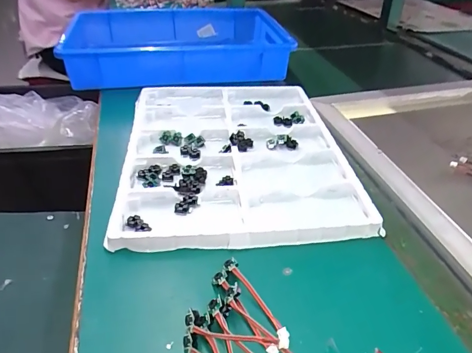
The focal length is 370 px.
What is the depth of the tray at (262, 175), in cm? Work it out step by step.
Edges: (104, 235), (385, 232)
Actual size ≈ 39.5 cm
Size in pixels = √((385 - 104)² + (235 - 232)²) = 281 px
Depth = focal length · actual size / size in pixels = 370 · 39.5 / 281 = 52.0 cm
